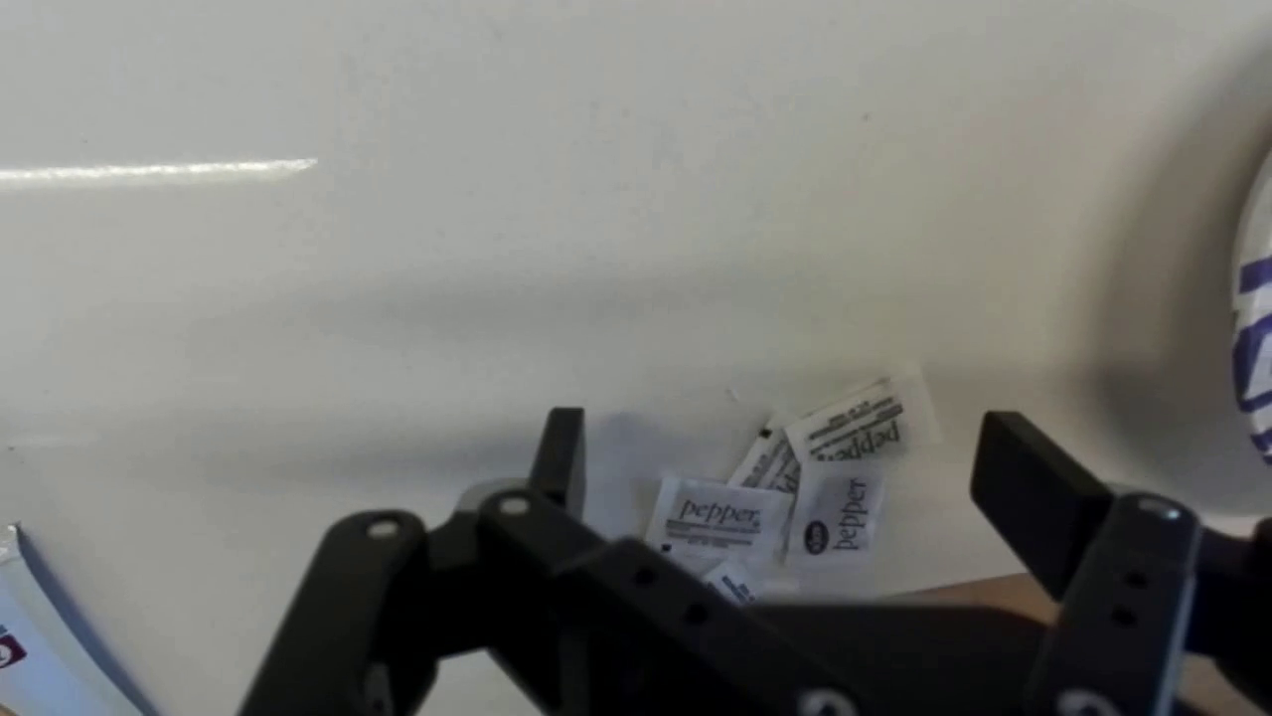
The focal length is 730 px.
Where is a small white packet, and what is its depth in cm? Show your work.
Pixel: (717, 520)
Edges: (653, 514), (784, 530)
Span in the image = √((784 − 653)² + (530 − 514)²) = 132 px
True span ≈ 3.8 cm
Distance from the camera = focal length × true span ÷ span in the image = 730 × 3.8 ÷ 132 = 21.0 cm
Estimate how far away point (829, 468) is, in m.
0.20
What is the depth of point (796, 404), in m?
0.19
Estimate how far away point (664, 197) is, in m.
0.17
